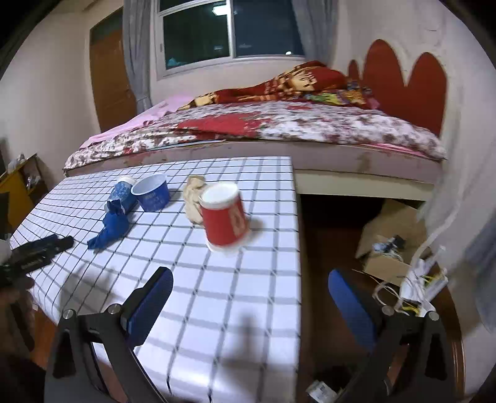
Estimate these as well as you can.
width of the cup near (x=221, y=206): 53 mm.
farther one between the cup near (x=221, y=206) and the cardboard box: The cardboard box.
